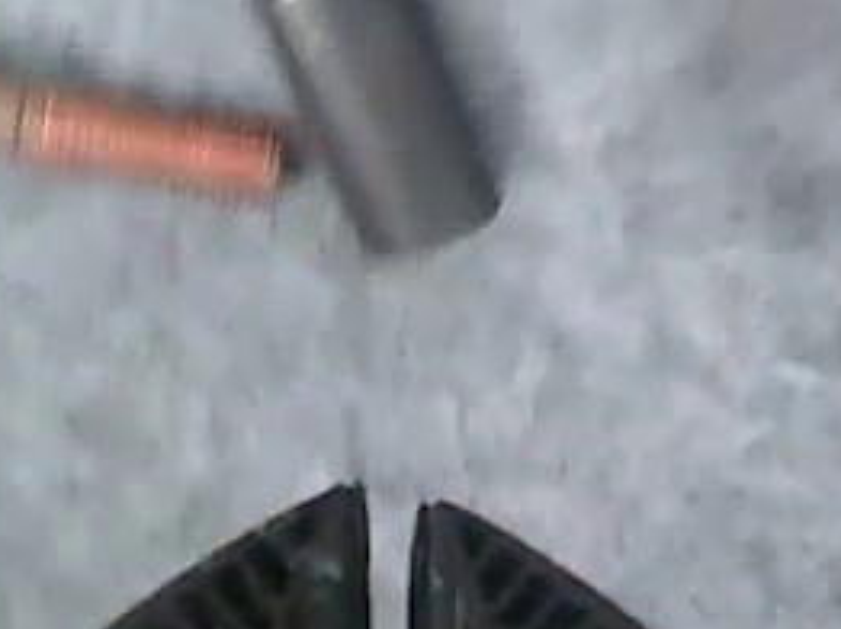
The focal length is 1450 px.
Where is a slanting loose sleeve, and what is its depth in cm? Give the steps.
Pixel: (380, 129)
Edge pixels: (305, 126), (455, 62)
Size in pixels = √((455 − 305)² + (126 − 62)²) = 163 px
True size ≈ 1.9 cm
Distance = focal length × true size ÷ size in pixels = 1450 × 1.9 ÷ 163 = 16.9 cm
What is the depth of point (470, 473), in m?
0.20
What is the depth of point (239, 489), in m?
0.20
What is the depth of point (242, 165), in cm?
17.4
